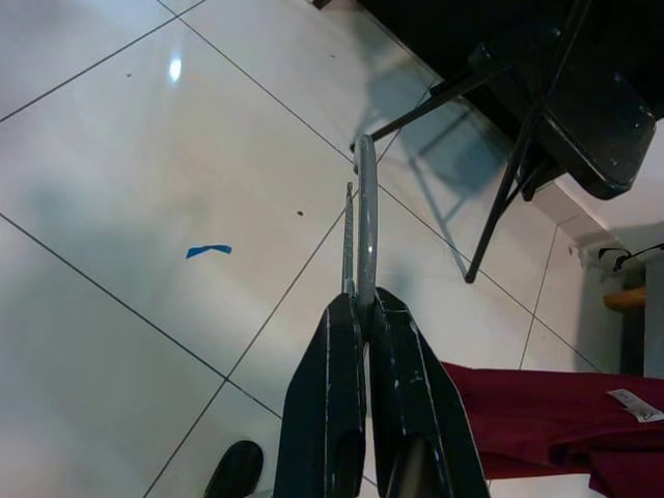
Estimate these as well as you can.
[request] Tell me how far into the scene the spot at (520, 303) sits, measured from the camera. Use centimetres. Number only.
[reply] 107.7
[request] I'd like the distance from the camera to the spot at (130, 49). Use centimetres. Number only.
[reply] 85.2
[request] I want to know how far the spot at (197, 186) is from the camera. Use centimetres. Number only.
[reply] 82.2
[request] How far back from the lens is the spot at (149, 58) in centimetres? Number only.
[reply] 86.4
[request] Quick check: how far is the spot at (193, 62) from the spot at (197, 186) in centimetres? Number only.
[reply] 29.1
